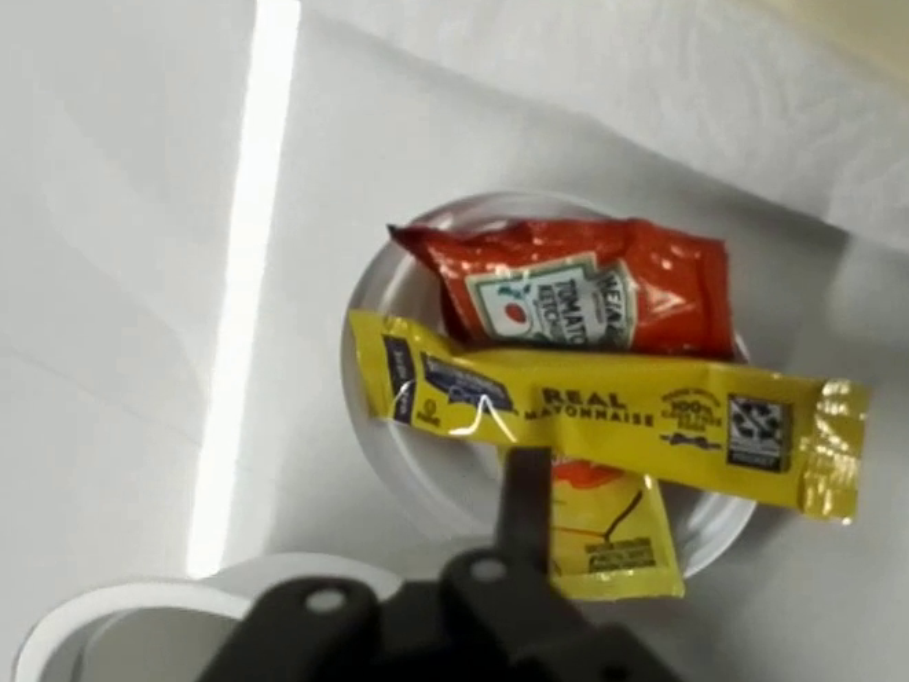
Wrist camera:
When swapping the long yellow mayonnaise packet at (729, 428) and the red ketchup packet at (557, 283), which object travels toward the right of the frame: the red ketchup packet at (557, 283) or the long yellow mayonnaise packet at (729, 428)?
Answer: The red ketchup packet
If the photo were rotated 180 degrees, would the long yellow mayonnaise packet at (729, 428) be to the left or right of the red ketchup packet at (557, 283)?
Answer: Left
